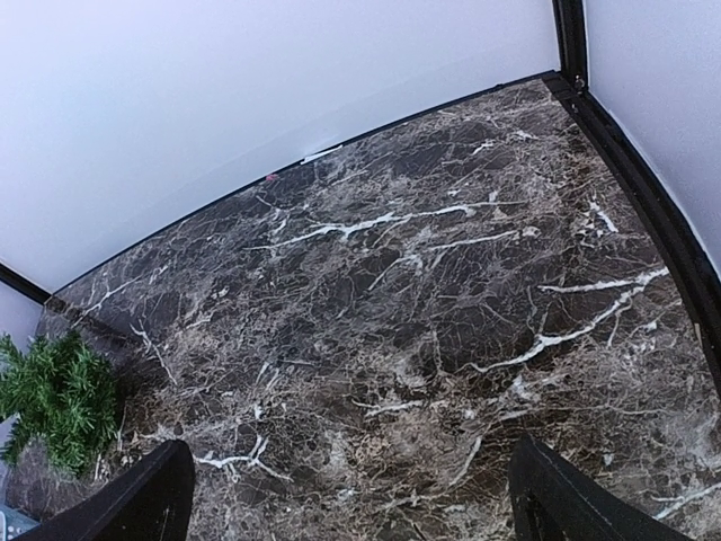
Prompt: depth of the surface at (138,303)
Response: Around 53.1 cm

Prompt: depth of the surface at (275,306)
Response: Around 40.5 cm

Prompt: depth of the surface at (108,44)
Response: Around 35.7 cm

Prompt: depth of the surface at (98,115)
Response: Around 43.8 cm

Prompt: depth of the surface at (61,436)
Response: Around 36.2 cm

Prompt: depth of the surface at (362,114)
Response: Around 49.2 cm

